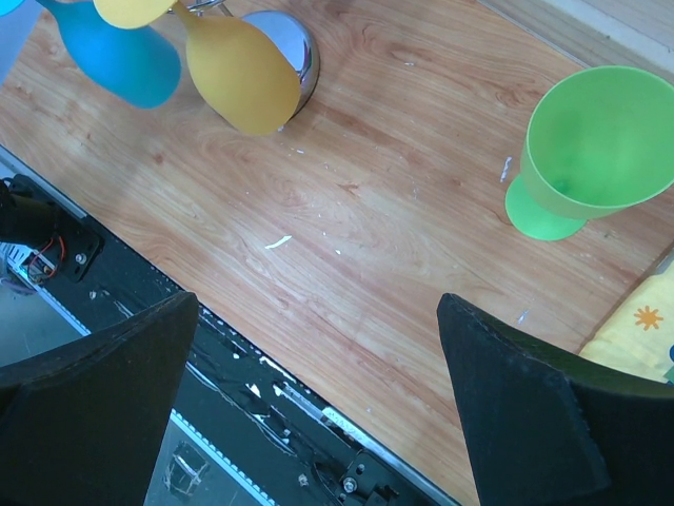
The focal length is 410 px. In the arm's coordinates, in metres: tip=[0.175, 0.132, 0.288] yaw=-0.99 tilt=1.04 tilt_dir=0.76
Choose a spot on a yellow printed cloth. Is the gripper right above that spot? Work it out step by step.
Yellow printed cloth: pixel (633, 343)
Where the gripper would land: (407, 309)
Offset right in the picture ≈ 0.188 m
Offset up in the picture ≈ -0.029 m
Picture right, in the arm's axes = (cos(yaw), sin(yaw)) = (cos(-0.99), sin(-0.99)) = (0.549, -0.836)
Picture up, in the arm's axes = (-sin(yaw), cos(yaw)) = (0.836, 0.549)
Move = offset right × picture right + offset up × picture up = 0.188 × (0.549, -0.836) + (-0.029) × (0.836, 0.549) = (0.079, -0.173) m
New position = tip + move = (0.175, 0.132) + (0.079, -0.173) = (0.254, -0.041) m
Distance to move = √(0.079² + (-0.173)²) = 0.190 m
Lined up (within 0.02 m)? 0.190 ≥ 0.02, so no
